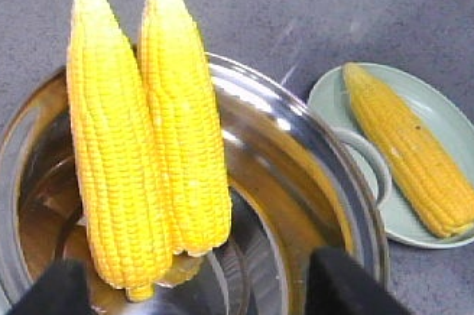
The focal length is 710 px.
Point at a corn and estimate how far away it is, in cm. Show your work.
Position in the image: (445, 200)
Edge pixels: (354, 64), (464, 230)
Size in pixels = √((464 − 354)² + (230 − 64)²) = 199 px
Real size ≈ 18.3 cm
Depth = focal length × real size / size in pixels = 710 × 18.3 / 199 = 65.3 cm
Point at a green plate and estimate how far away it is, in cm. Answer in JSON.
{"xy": [441, 116], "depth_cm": 71.6}
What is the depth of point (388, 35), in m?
0.81
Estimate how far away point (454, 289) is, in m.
0.62
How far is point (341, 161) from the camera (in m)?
0.47
